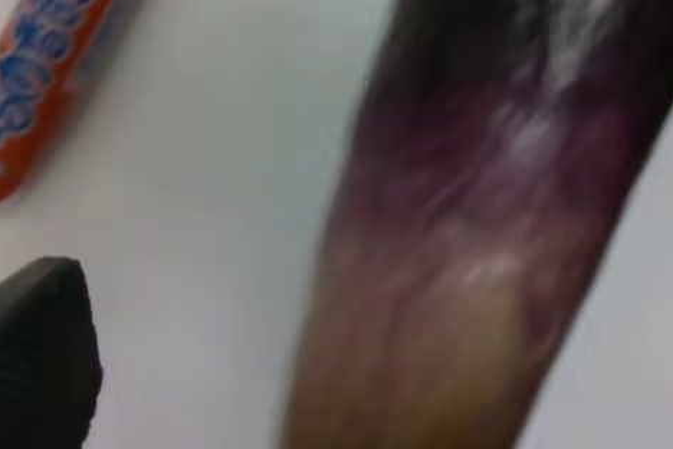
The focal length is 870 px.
the red printed sausage stick L/R: left
the red printed sausage stick distance along gripper axis (inches): 6.2
